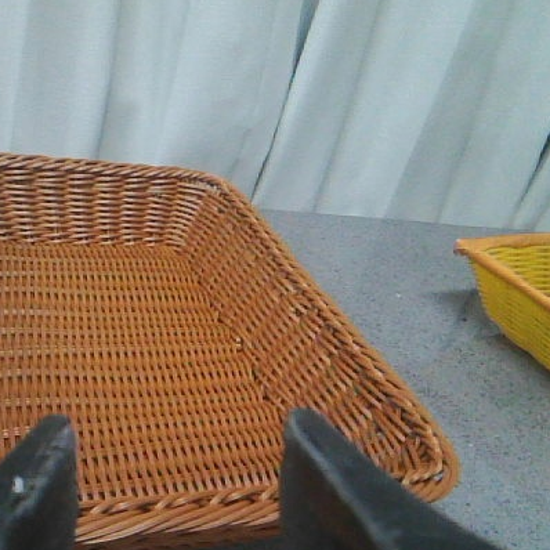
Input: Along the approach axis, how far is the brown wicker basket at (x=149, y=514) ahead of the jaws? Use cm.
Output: 10.6
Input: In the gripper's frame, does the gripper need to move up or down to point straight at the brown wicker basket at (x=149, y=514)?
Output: down
